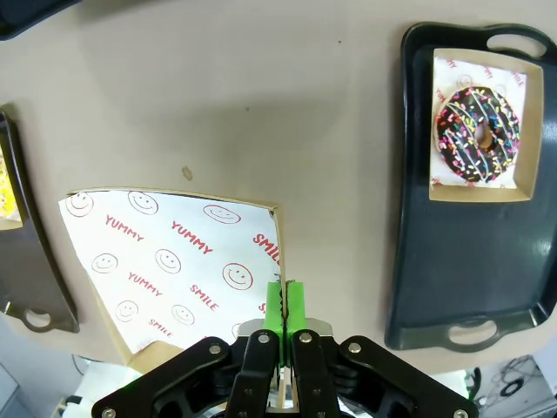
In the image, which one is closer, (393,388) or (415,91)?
(393,388)

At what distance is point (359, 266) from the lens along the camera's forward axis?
0.363m

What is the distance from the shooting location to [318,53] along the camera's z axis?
10.71 inches

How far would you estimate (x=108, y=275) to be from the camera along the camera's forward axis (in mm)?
166

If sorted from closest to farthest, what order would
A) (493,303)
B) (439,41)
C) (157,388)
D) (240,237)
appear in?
(157,388) → (240,237) → (439,41) → (493,303)

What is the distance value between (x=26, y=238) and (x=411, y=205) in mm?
561

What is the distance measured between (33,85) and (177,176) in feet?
0.818

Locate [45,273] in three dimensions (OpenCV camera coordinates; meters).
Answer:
(-0.394, 0.097, 0.424)

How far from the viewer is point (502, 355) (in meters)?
0.418

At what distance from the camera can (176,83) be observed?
0.964 feet

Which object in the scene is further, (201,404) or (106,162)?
(106,162)

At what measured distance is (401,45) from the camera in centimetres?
23.5

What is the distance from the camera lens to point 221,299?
16.0cm

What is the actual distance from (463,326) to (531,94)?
1.057 ft

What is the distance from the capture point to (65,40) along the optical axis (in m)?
0.276

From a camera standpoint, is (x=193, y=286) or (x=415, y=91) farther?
(x=415, y=91)

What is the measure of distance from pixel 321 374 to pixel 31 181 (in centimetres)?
47.1

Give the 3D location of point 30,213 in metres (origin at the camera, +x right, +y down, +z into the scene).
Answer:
(-0.354, -0.004, 0.352)

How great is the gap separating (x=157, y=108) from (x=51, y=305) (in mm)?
425

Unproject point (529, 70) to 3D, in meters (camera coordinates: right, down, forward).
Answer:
(0.256, -0.150, 0.224)

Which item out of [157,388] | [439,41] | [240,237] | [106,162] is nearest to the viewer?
[157,388]

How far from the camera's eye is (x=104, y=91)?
0.987 feet

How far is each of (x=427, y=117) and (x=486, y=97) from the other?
0.216 ft
